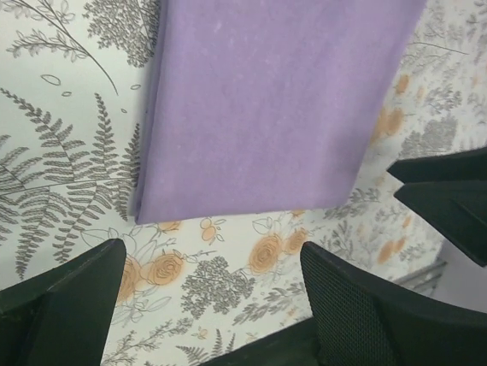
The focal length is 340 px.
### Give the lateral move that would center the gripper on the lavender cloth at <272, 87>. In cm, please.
That's 4.3 centimeters right.

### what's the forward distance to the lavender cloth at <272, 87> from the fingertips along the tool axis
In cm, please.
Approximately 14.0 centimeters.

